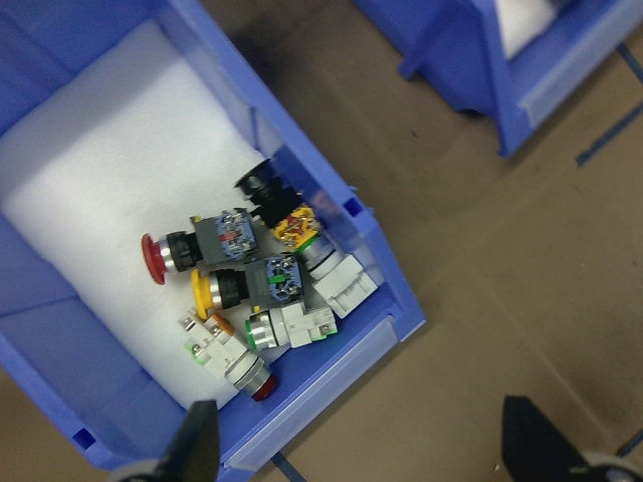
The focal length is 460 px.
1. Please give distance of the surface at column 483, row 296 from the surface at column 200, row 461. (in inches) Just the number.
13.3
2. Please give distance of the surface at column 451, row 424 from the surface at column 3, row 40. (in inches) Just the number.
17.3
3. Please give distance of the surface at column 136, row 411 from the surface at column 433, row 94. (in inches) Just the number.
13.4
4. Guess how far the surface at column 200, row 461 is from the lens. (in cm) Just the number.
12.3
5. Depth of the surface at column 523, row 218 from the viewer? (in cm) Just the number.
41.7
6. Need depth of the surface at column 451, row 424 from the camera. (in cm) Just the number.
41.0
